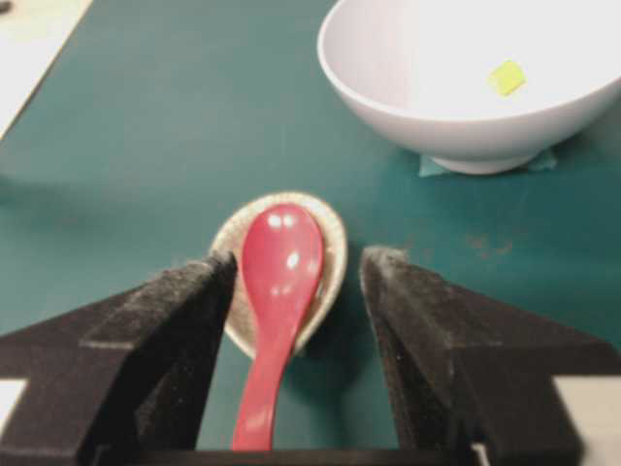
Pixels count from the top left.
**Distance of the point at (443,54) from camera < 20 cm?**
No.

**Work out whether the point at (580,423) or the point at (347,78) is the more distant one.**
The point at (347,78).

**i need the depth for the point at (84,300)**
29.9 cm.

**How far is the point at (44,129) away from the point at (527,360)?**
40.2 cm.

**Compare the point at (44,129) with the point at (527,360): which one is closer to the camera?**
The point at (527,360).

**How far does the camera sit from the point at (231,103)?**
38.8 cm.

**What's the length of the vector from the point at (231,103) to the point at (580,423)?**
34.2 cm.

